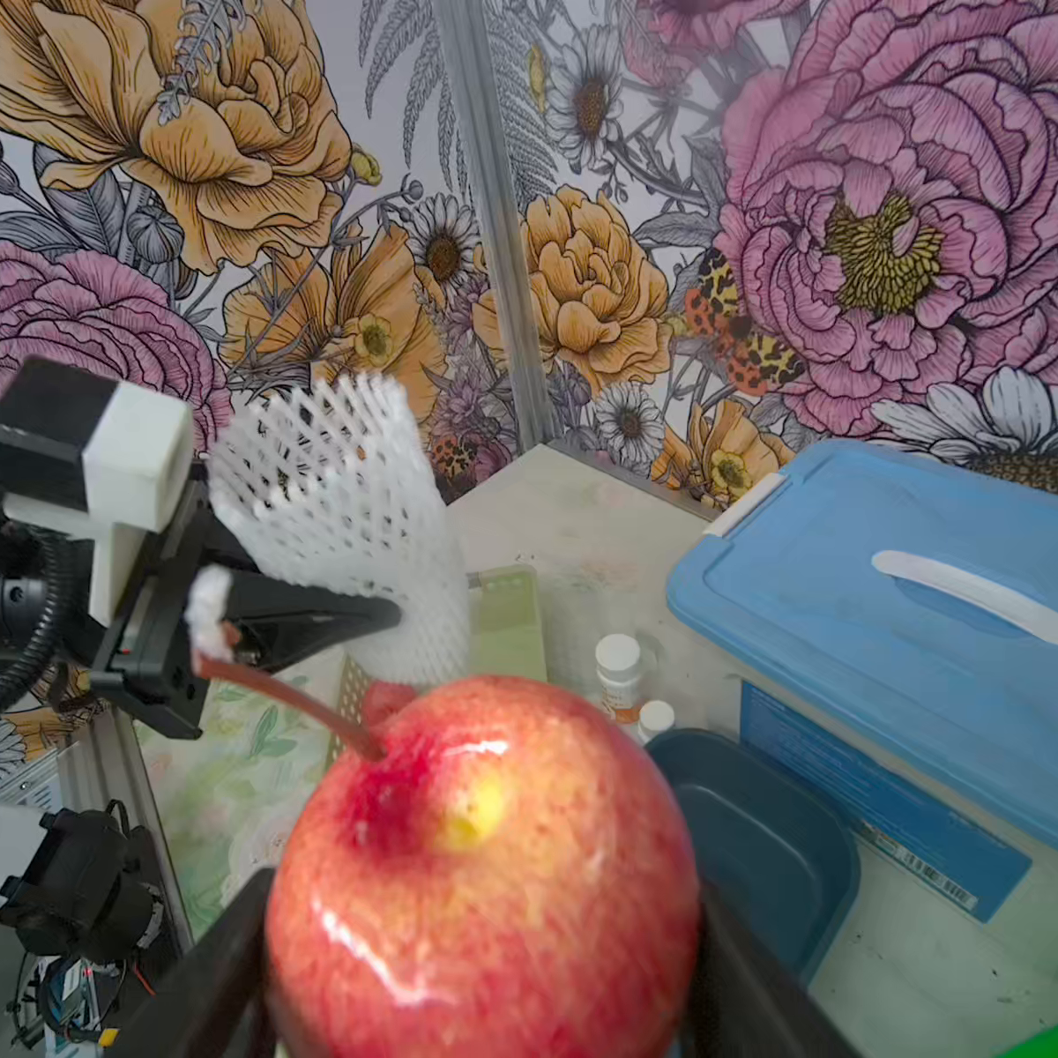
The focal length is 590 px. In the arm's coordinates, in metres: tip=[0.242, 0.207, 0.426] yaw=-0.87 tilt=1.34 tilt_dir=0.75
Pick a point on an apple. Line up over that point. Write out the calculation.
Apple: pixel (481, 905)
Where the gripper would land: (484, 891)
Error right in the image ≈ 0.005 m
Error up in the image ≈ -0.012 m
Image right, in the arm's axes = (cos(yaw), sin(yaw)) = (cos(-0.87), sin(-0.87)) = (0.645, -0.764)
Image up, in the arm's axes = (-sin(yaw), cos(yaw)) = (0.764, 0.645)
Move = error right × image right + error up × image up = 0.005 × (0.645, -0.764) + (-0.012) × (0.764, 0.645) = (-0.006, -0.012) m
New position = tip + move = (0.242, 0.207) + (-0.006, -0.012) = (0.236, 0.195) m
Distance to move = √((-0.006)² + (-0.012)²) = 0.013 m
Lined up before the move (within 0.02 m)? 0.013 < 0.02, so yes
